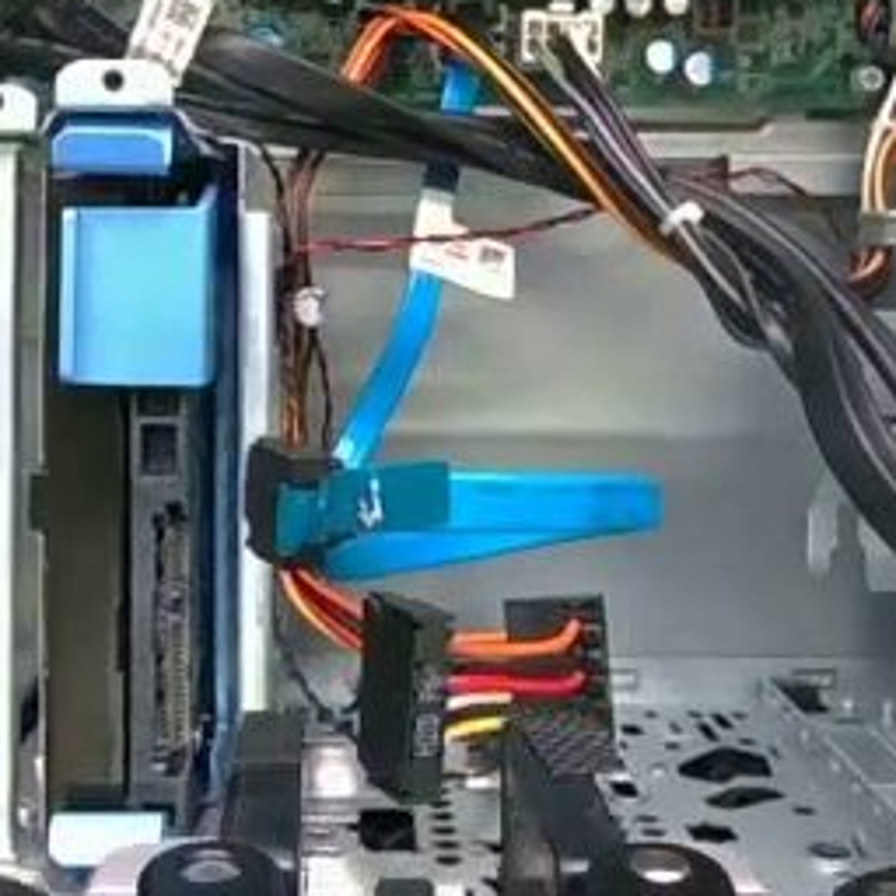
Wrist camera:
1. The disk at (134, 561) or the black connector at (404, 691): which one is nearer the camera?
the black connector
2. need distance the disk at (134, 561) to the black connector at (404, 691)
A rough figure will do. Write numbers in words.
five centimetres
